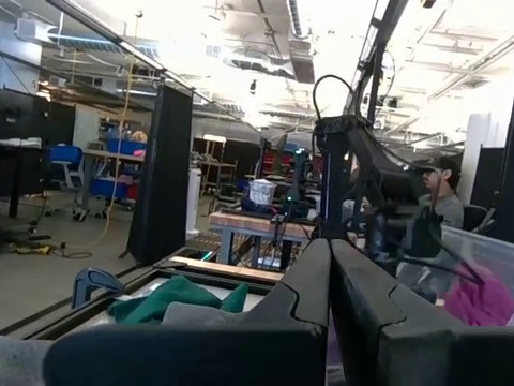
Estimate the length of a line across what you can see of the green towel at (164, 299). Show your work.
Physical size ≈ 23.0 cm
Edge pixels: (110, 307), (248, 288)
Apparent size = √((248 - 110)² + (307 - 288)²) = 139 px
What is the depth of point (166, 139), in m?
3.55
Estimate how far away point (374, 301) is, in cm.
6.6
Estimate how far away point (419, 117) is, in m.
5.22
